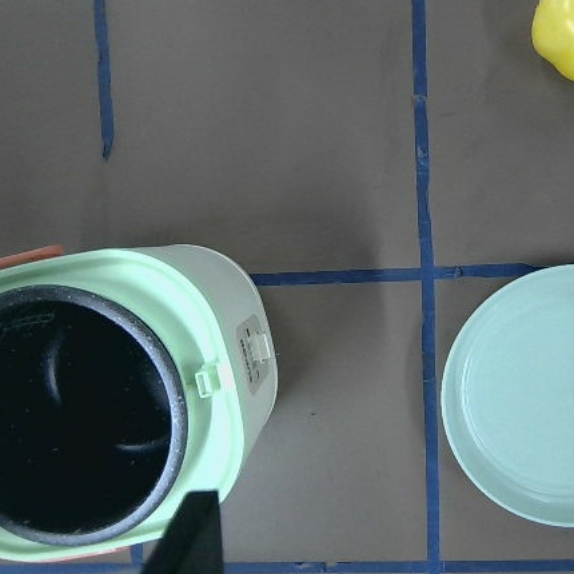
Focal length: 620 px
| the small latch at (206, 379) left-right relation to gripper | Left |
| axial distance tip to the small latch at (206, 379) | 6.3 in |
